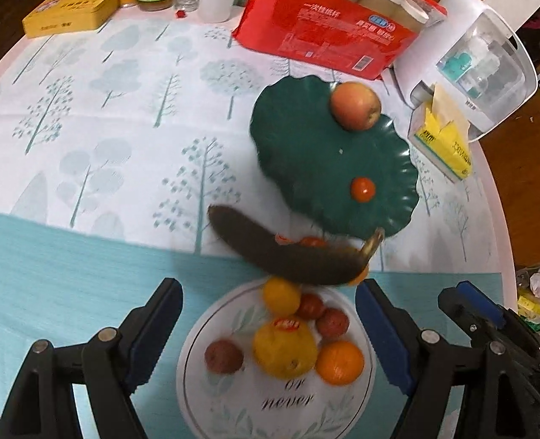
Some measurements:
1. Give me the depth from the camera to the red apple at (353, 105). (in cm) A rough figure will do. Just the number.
31
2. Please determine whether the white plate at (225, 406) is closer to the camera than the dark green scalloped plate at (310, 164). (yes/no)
Yes.
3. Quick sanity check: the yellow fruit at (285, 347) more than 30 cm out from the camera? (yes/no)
No.
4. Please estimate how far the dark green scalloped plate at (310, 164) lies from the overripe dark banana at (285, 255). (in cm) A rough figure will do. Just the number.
13
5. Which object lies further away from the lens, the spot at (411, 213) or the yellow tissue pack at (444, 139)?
yellow tissue pack at (444, 139)
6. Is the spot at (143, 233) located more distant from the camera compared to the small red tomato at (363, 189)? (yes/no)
No.
